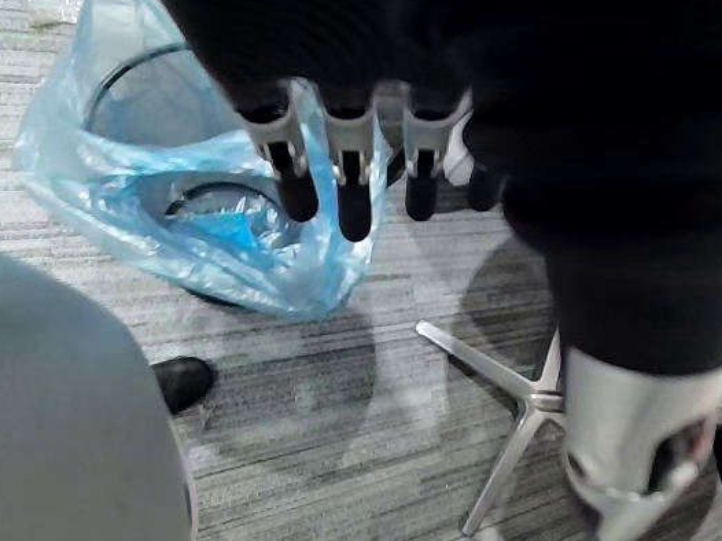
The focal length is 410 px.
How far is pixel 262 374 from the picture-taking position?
0.58 metres

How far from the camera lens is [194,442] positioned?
0.53m

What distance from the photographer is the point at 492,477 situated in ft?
2.01

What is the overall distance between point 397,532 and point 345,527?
0.08 metres

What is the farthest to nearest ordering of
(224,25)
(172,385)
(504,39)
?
(172,385), (224,25), (504,39)

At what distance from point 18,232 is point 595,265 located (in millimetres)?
660

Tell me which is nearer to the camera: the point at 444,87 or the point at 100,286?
the point at 444,87

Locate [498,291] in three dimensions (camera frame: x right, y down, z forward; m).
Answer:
(0.251, 0.038, 0.730)

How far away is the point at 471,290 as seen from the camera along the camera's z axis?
71.3cm

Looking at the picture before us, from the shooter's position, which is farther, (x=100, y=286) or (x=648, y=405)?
(x=100, y=286)

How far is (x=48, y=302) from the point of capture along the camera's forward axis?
0.17 metres

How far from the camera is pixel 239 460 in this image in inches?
21.39

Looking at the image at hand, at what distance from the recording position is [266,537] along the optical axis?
1.742 ft

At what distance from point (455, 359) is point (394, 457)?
0.605 feet

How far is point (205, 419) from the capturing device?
1.781 feet

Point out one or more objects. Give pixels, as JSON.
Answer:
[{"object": "blue bag", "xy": [126, 177]}]

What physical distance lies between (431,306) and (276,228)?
278 mm

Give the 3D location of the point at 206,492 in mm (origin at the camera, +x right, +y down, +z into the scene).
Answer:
(-193, 279, 524)
